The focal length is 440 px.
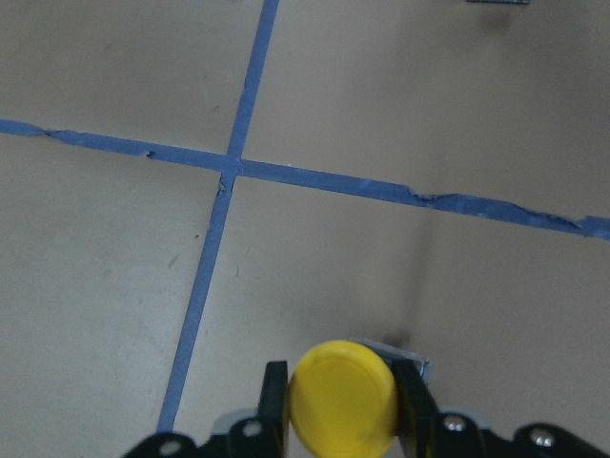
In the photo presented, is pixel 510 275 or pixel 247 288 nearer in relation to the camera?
pixel 510 275

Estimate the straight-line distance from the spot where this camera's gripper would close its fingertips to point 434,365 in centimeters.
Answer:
7.6

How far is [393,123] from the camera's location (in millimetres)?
240

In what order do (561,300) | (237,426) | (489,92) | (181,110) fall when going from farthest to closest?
(181,110) > (489,92) > (561,300) > (237,426)

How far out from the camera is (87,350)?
0.28 m

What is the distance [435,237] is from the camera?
225 mm

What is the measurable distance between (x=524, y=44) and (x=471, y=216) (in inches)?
3.65

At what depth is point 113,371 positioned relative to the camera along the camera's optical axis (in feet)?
0.88

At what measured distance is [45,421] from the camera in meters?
0.28

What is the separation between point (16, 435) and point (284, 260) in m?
0.21

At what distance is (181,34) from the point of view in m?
0.29

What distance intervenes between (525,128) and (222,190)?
167mm

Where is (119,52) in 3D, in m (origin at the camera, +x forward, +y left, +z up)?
(0.301, 0.127, 0.120)

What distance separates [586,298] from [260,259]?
0.532 ft

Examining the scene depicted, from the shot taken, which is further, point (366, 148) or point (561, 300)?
point (366, 148)

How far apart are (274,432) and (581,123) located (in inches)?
7.91

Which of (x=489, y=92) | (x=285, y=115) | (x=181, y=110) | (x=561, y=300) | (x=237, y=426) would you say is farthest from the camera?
(x=181, y=110)

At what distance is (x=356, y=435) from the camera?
140 mm

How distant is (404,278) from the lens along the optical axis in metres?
0.23

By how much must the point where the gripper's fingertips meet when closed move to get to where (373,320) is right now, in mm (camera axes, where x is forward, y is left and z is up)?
(68, -22, 11)

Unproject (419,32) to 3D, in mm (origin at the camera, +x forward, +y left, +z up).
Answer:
(242, -62, 107)

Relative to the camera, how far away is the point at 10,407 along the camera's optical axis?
28.7cm

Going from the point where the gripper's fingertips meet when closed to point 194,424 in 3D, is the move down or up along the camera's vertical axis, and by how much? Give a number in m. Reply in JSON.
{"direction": "down", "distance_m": 0.052}

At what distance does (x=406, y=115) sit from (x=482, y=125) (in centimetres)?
3.9

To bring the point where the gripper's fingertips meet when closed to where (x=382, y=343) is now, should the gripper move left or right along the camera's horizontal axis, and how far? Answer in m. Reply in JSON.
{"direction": "right", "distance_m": 0.026}

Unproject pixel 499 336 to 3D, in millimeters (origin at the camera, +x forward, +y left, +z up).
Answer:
(210, -91, -51)

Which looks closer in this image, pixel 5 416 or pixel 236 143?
pixel 236 143
